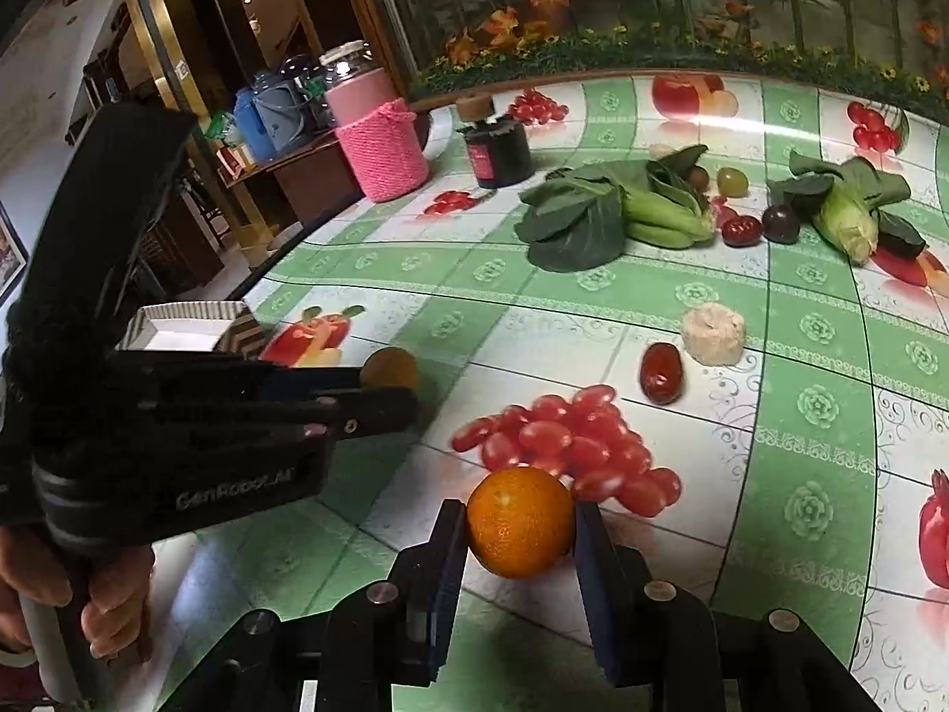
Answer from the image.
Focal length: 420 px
Compared with the beige chunk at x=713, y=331, the small orange at x=518, y=512 sits to the left in the photo.
The vertical direction in the picture that takes the beige chunk to the small orange at x=518, y=512 is down.
Pushing the small orange at x=518, y=512 to the beige chunk moves it, in depth from the camera, farther
